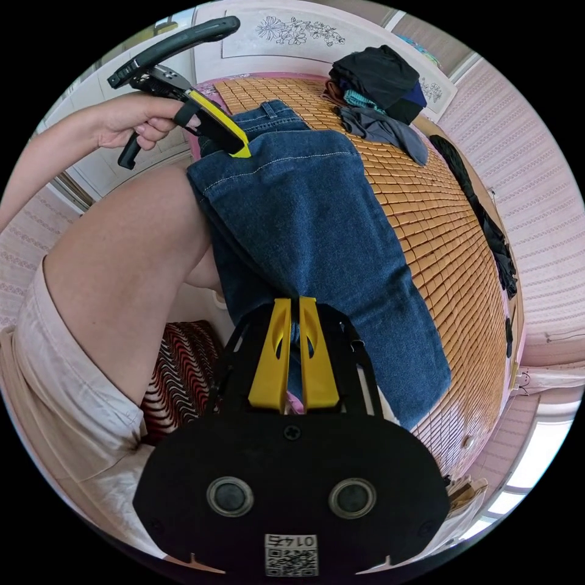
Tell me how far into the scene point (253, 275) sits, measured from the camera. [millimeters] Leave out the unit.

226

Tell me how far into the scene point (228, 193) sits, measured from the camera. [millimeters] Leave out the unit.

217

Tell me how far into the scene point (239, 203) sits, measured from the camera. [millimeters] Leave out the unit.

218

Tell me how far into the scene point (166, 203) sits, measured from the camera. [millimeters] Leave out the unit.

185

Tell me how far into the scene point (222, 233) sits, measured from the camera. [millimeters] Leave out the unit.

220

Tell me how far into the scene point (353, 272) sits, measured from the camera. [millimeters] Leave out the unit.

237

